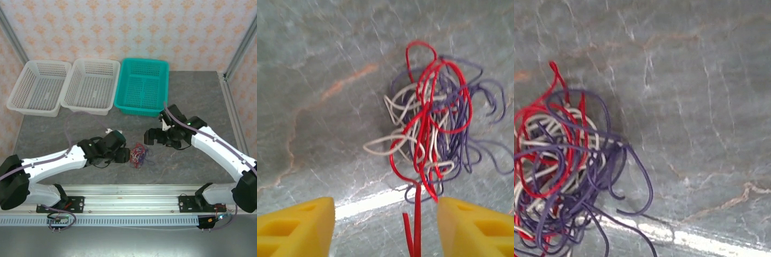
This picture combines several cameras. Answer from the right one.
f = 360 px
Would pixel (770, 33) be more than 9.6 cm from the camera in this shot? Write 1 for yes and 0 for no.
1
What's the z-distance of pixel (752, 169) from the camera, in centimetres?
Roughly 20.5 cm.
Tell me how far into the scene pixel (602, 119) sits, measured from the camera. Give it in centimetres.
Roughly 22.4 cm.
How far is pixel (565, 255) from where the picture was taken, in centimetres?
Roughly 24.4 cm.
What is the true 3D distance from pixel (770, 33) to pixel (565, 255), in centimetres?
Roughly 18.8 cm.
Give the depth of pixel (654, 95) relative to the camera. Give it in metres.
Roughly 0.213 m.
